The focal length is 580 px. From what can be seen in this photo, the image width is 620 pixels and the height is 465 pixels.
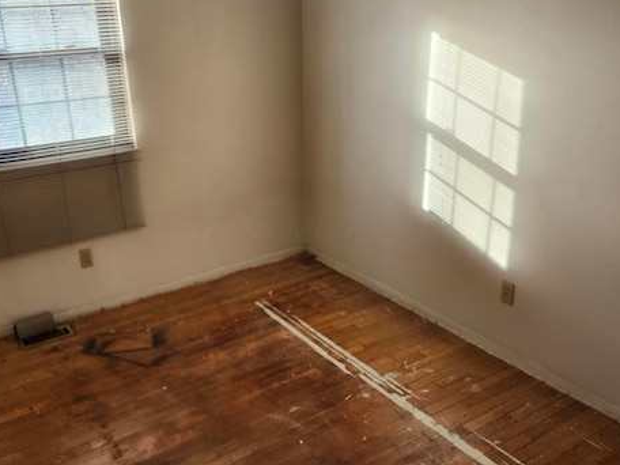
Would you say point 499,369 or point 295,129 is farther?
point 295,129

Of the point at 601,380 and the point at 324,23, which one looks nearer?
the point at 601,380

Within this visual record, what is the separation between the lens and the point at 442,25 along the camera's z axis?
2771mm

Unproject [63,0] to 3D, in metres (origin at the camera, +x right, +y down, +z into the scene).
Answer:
(-1.25, -1.17, 2.83)

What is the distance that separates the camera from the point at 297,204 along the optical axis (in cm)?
405

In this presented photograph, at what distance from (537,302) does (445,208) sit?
2.10ft

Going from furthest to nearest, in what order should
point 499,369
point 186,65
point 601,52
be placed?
point 186,65
point 499,369
point 601,52

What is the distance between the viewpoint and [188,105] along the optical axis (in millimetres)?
3363

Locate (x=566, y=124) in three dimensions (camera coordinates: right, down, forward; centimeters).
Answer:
(101, -43, 236)

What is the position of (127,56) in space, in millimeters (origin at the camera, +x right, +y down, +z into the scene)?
(-995, -959, 3072)

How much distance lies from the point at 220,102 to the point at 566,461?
2548mm

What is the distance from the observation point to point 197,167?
3.51 m

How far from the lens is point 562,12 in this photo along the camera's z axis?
228 centimetres

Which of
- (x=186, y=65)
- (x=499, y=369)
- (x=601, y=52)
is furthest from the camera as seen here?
(x=186, y=65)

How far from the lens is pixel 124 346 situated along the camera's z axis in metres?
3.02

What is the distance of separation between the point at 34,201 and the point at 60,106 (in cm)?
53

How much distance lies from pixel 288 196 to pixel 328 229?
355 mm

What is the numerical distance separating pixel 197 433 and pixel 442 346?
132 cm

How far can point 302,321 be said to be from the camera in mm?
3255

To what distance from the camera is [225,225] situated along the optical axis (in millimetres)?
3746

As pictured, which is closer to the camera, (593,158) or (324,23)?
(593,158)

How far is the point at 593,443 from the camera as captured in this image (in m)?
2.31

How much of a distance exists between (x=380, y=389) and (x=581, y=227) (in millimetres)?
1087
